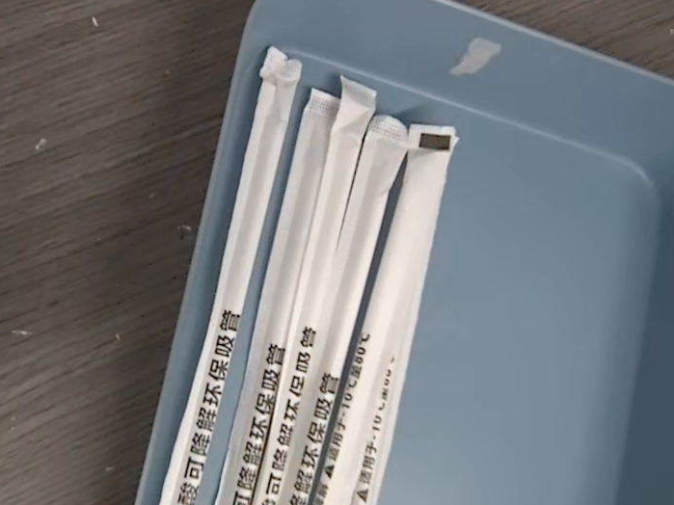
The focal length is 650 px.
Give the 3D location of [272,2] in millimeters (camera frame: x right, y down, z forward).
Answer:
(-20, -69, 194)

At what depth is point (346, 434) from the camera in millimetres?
212

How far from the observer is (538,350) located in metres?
0.250

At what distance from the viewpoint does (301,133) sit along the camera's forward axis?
0.216 meters

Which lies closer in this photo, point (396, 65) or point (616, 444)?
point (396, 65)

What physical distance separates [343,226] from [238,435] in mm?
72

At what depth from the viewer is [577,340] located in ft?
0.843

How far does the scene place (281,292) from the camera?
208 mm

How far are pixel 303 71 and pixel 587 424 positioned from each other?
0.509 ft

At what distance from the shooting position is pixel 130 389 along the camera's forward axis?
0.196 metres

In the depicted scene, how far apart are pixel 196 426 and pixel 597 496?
0.494ft

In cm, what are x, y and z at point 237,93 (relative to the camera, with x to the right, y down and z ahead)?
(-3.2, -4.7, 20.5)

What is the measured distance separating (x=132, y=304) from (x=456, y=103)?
5.16 inches

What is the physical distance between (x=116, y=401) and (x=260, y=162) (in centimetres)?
8.5

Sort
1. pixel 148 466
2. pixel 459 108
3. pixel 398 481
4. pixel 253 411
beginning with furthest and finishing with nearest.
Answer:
1. pixel 459 108
2. pixel 398 481
3. pixel 253 411
4. pixel 148 466

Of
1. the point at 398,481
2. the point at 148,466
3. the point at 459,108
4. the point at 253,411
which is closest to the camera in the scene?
the point at 148,466

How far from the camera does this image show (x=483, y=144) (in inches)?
9.80

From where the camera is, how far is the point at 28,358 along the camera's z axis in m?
0.185

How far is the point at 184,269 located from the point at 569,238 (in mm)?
141

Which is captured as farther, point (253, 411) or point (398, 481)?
point (398, 481)

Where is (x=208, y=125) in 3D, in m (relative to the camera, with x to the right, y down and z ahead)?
(-0.044, -0.040, 0.214)

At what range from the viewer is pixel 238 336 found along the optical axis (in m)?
0.201

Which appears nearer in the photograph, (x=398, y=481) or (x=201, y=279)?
(x=201, y=279)
